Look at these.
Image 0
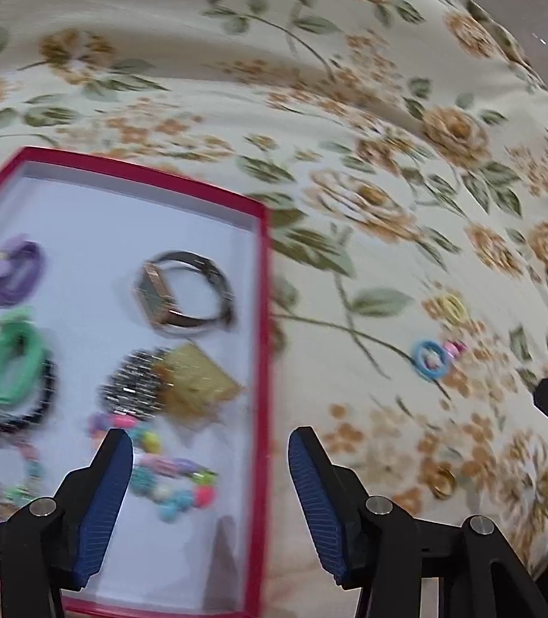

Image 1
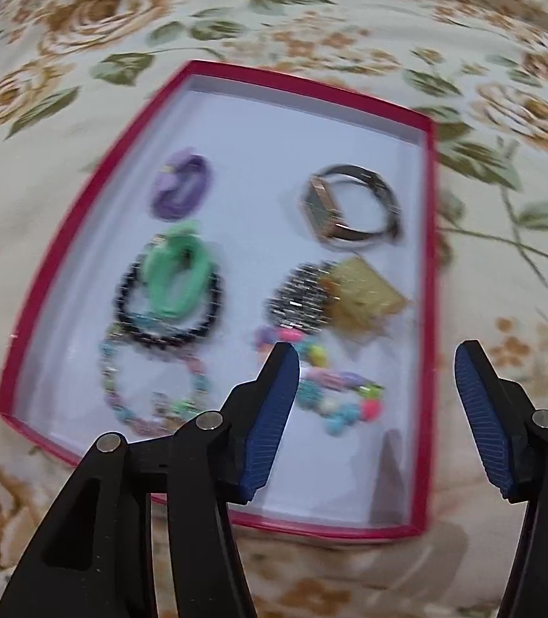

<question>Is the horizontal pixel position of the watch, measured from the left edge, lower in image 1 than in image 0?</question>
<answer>No.</answer>
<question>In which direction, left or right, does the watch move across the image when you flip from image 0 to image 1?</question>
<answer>Right.</answer>
